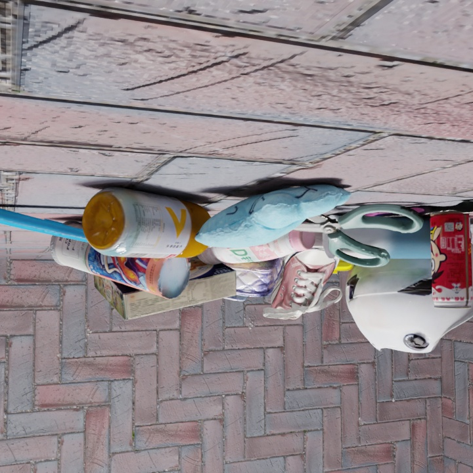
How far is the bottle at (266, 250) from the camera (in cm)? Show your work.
Opposite edges: (199, 260), (318, 235)
True size across the line of sight ≈ 17.9 cm
Size in pixels = √((318 − 199)² + (260 − 235)²) = 122 px
Focal length ≈ 600 px
Depth = focal length × true size ÷ size in pixels = 600 × 17.9 ÷ 122 = 88.0 cm
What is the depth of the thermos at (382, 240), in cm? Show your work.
Opposite edges: (325, 250), (429, 234)
True size across the line of sight ≈ 15.5 cm
Size in pixels = √((429 − 325)² + (250 − 234)²) = 105 px
Depth = focal length × true size ÷ size in pixels = 600 × 15.5 ÷ 105 = 88.6 cm
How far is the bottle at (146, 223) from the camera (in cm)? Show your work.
Opposite edges: (86, 205), (209, 217)
True size across the line of sight ≈ 13.4 cm
Size in pixels = √((209 − 86)² + (217 − 205)²) = 124 px
Depth = focal length × true size ÷ size in pixels = 600 × 13.4 ÷ 124 = 64.8 cm
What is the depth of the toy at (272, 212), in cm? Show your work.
Opposite edges: (196, 236), (349, 197)
True size across the line of sight ≈ 16.3 cm
Size in pixels = √((349 − 196)² + (236 − 197)²) = 158 px
Depth = focal length × true size ÷ size in pixels = 600 × 16.3 ÷ 158 = 61.9 cm
